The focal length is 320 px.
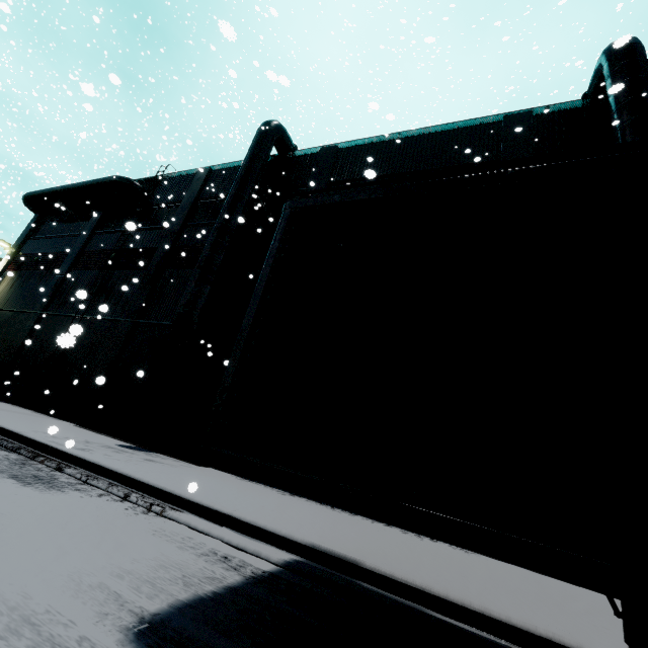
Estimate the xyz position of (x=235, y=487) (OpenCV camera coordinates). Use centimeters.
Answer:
(-216, 399, 790)

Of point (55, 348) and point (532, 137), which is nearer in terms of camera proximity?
point (532, 137)

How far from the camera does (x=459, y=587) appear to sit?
434cm

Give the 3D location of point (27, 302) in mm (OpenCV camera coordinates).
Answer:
(-18296, -1345, 20016)

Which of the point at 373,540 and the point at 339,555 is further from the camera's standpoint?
the point at 373,540

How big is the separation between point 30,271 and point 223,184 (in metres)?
15.1

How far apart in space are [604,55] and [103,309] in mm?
16175

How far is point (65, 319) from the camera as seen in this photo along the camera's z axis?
17.7 meters

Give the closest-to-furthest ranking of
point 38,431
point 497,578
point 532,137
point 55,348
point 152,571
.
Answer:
point 152,571 < point 497,578 < point 38,431 < point 532,137 < point 55,348

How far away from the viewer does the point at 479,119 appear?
13086mm

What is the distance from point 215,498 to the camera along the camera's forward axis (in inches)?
236

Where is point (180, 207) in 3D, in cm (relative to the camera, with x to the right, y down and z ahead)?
(-803, -655, 1816)

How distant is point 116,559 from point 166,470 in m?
4.99

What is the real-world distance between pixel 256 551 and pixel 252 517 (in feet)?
2.42

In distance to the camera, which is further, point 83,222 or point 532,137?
point 83,222

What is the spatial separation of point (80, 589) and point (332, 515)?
5731mm

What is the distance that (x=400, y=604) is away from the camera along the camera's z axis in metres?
3.73

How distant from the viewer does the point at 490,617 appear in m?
3.61

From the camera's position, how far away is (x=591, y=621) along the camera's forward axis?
4.34 meters

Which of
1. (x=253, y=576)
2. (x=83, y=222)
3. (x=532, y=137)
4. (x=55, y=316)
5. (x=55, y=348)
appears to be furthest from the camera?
(x=83, y=222)

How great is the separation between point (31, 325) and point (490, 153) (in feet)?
80.3

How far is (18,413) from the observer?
479 inches

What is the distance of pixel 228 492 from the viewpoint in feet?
22.8
